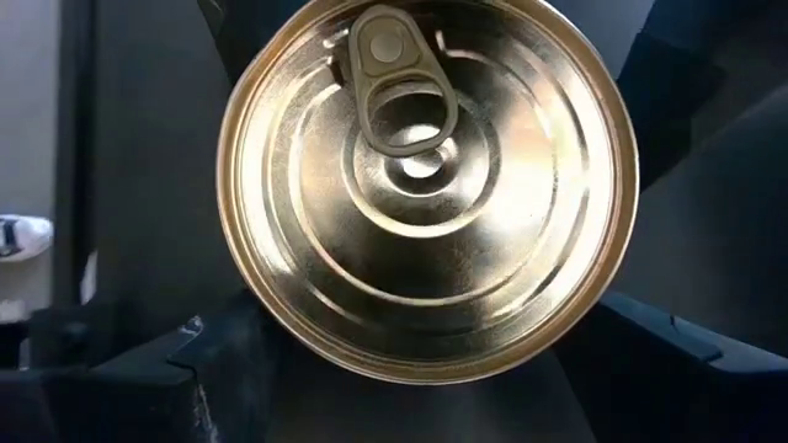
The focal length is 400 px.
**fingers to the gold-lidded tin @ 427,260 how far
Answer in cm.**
Approximately 2.9 cm

